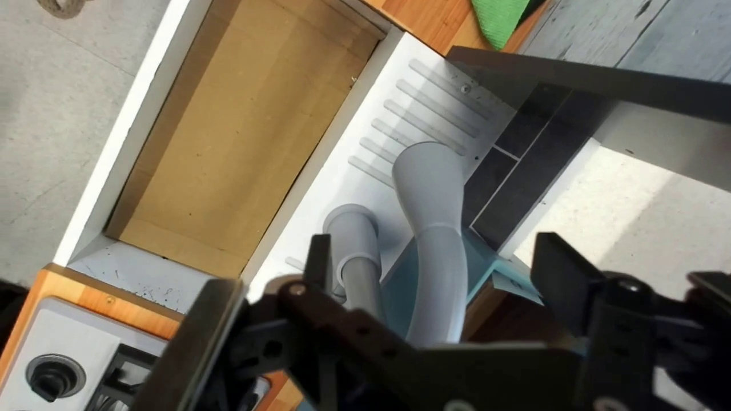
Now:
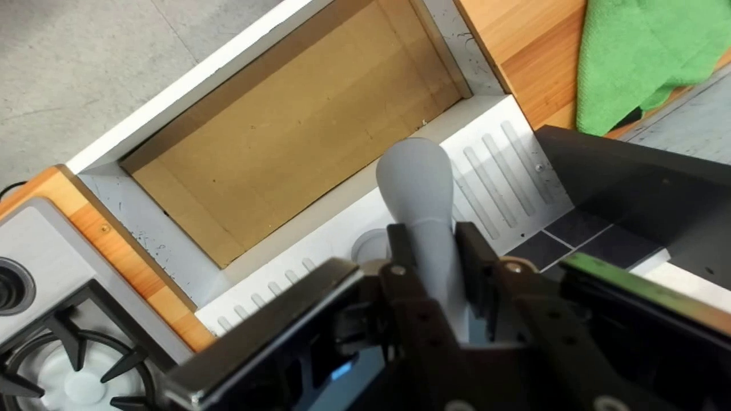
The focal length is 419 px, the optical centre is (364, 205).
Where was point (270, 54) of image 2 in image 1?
[179, 83]
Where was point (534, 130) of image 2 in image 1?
[444, 55]
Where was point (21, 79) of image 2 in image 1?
[18, 170]
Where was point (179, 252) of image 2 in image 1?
[187, 287]
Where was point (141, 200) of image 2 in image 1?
[136, 257]
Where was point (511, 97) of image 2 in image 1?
[407, 33]
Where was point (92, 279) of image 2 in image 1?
[120, 344]
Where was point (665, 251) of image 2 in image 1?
[592, 140]
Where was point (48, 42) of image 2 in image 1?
[22, 128]
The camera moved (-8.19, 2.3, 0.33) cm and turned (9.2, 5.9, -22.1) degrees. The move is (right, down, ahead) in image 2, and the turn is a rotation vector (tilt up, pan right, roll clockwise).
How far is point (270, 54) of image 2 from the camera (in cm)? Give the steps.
Same point in image 1: (179, 83)
Lens distortion: small
Without the rotation = (179, 83) rotated by (-9.2, -5.9, 22.1) degrees = (184, 80)
Shift in x = 184 - 270 = -86 px
Pixels from centre = 184 - 364 = -180 px
Depth = (focal length · move right - pixels from centre · move ahead) / shift = (419 · (-8.19) - (-180) · 0.33) / (-86) = (-3431.61 - (-59.4)) / (-86) = -3372.21 / (-86) = 39.2 cm
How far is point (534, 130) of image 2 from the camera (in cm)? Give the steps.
Same point in image 1: (444, 55)
Lens distortion: small
Without the rotation = (444, 55) rotated by (-9.2, -5.9, 22.1) degrees = (434, 158)
Shift in x = 434 - 534 = -100 px
Pixels from centre = 434 - 364 = 70 px
Depth = (focal length · move right - pixels from centre · move ahead) / shift = (419 · (-8.19) - 70 · 0.33) / (-100) = (-3431.61 - 23.1) / (-100) = -3454.71 / (-100) = 34.5 cm
